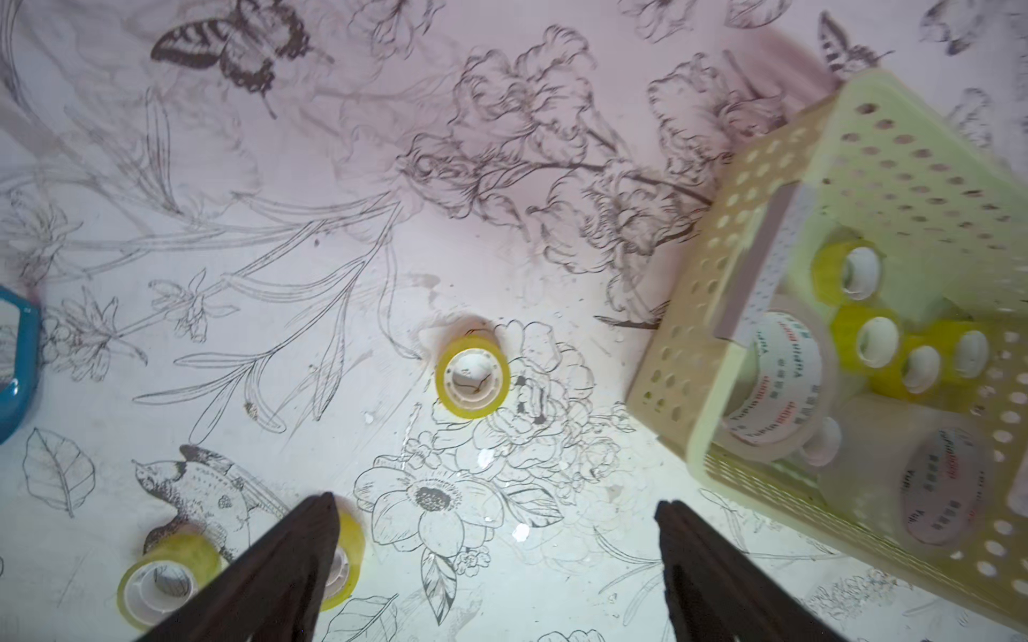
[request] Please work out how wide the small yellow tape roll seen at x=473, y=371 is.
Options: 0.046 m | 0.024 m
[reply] 0.046 m
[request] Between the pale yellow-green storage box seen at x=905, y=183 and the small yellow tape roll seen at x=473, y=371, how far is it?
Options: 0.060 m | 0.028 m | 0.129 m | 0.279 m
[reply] 0.279 m
